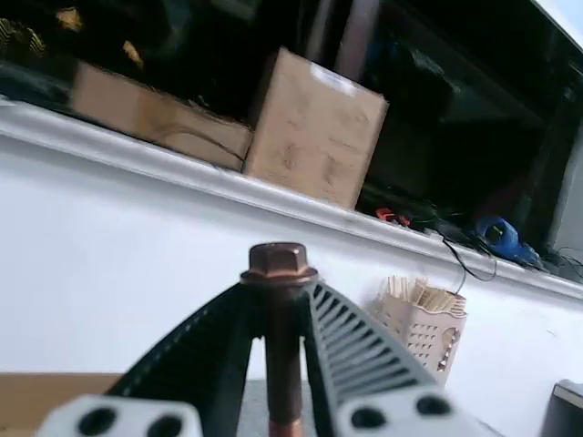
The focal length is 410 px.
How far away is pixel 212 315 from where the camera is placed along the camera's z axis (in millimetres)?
106

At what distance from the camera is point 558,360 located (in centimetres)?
107.9

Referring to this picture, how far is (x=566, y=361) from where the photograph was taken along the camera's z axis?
110.5cm

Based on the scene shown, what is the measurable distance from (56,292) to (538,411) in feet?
3.804

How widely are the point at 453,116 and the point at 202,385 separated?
3.304 ft

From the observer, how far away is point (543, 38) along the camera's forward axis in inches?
38.70

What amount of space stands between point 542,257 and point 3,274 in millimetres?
1186

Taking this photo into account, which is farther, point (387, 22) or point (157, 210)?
point (387, 22)

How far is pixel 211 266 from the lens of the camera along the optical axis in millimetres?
516

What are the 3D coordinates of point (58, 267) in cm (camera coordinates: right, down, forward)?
(-23.8, 4.9, 42.2)

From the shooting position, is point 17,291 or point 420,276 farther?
point 420,276

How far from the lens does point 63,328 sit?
43.4 cm

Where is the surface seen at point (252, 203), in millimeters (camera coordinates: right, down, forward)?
(-49, -21, 524)

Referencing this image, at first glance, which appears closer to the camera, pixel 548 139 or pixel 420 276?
pixel 420 276

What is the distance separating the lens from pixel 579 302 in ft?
3.607

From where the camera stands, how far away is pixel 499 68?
3.254 feet

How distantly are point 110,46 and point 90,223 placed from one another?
243mm

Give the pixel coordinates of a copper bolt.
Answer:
[280, 262]
